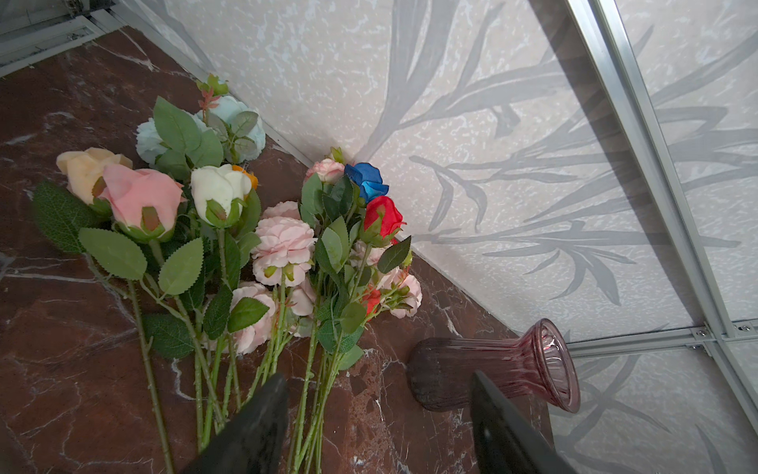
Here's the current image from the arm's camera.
Query: To grab the dark red ribbed vase, should the gripper head right or left in the camera's view?
Result: right
Query: If the dark red ribbed vase gets towed away from the middle of the image, which side goes first, right or left?
Result: right
